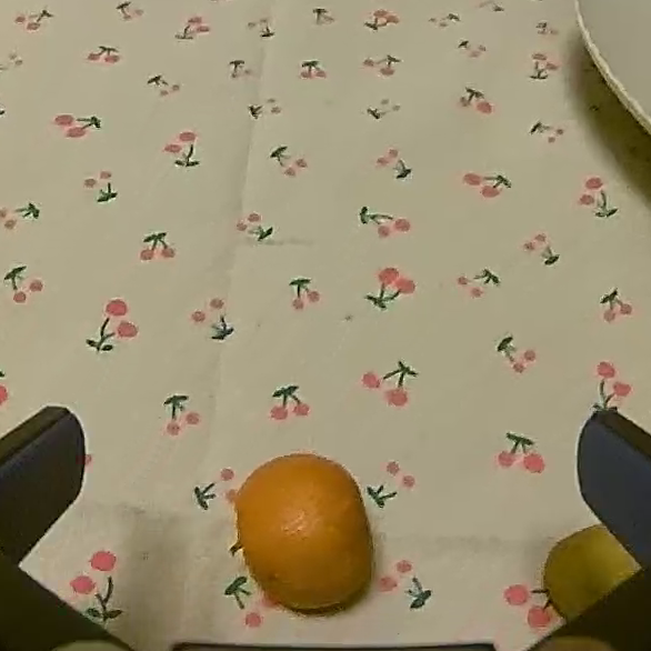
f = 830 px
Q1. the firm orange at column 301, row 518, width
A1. 2.8cm

